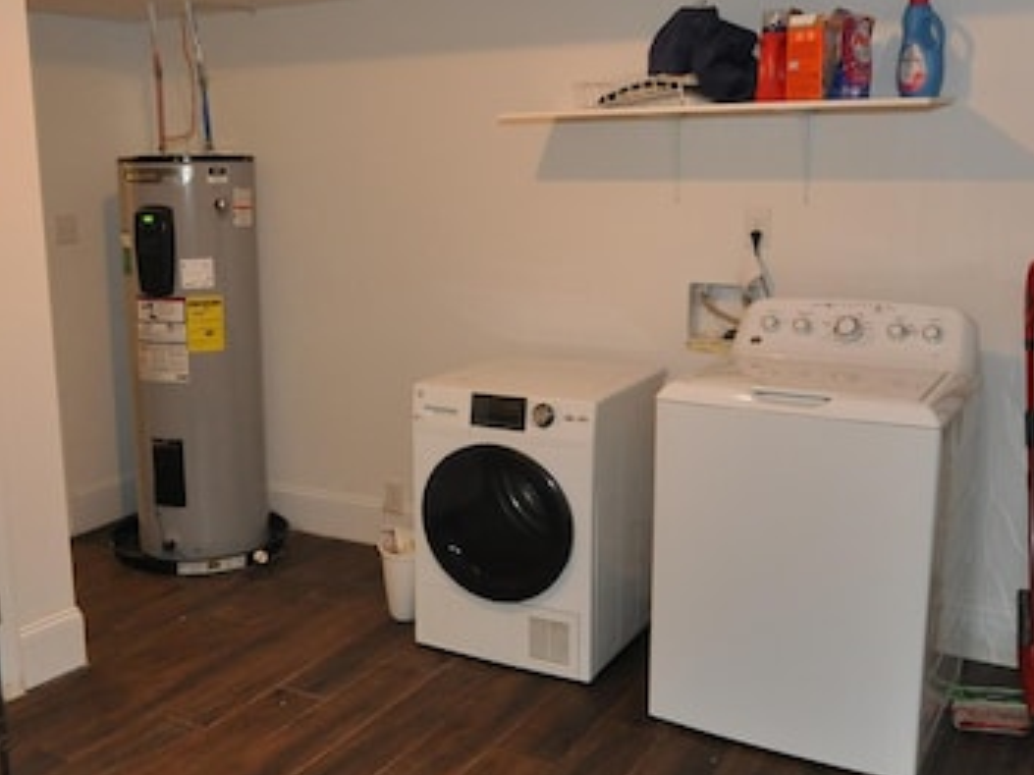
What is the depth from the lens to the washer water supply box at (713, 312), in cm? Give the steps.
Edges: (716, 282), (716, 350)
Physical size across the view ≈ 21.4 cm
Size in the image = 350 - 282 = 68 px
Focal length ≈ 1150 px
Depth = focal length × physical size / size in the image = 1150 × 21.4 / 68 = 361.9 cm
